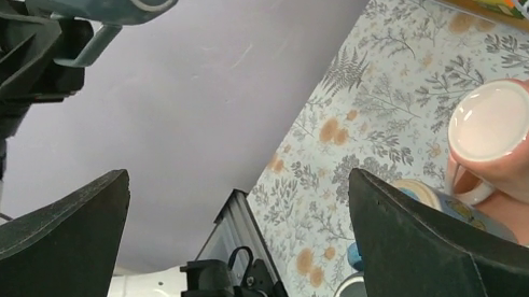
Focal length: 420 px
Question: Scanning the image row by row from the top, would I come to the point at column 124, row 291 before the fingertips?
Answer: Nope

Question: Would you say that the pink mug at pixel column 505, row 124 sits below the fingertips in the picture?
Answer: Nope

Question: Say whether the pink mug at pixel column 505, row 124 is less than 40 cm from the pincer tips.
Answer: Yep

